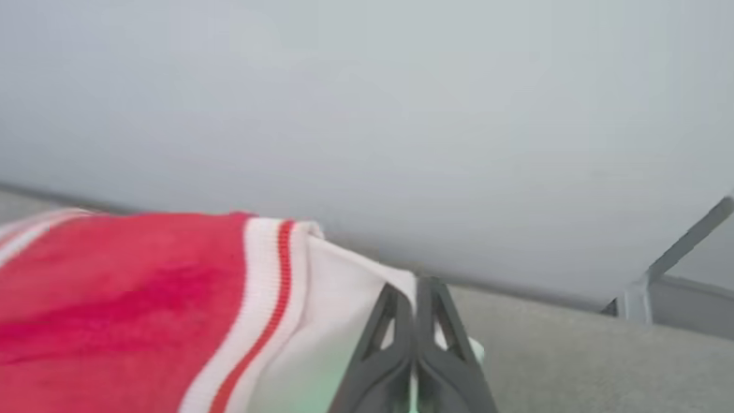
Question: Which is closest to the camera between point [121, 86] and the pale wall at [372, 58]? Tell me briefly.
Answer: the pale wall at [372, 58]

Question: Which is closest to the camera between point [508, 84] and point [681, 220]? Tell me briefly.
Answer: point [508, 84]

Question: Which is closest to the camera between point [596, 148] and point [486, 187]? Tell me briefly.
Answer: point [596, 148]

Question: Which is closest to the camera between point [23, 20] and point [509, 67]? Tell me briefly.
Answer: point [509, 67]

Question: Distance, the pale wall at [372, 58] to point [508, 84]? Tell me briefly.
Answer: About 3.6in apart.

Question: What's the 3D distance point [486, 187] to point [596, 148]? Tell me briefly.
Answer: Somewhere around 3.6in.

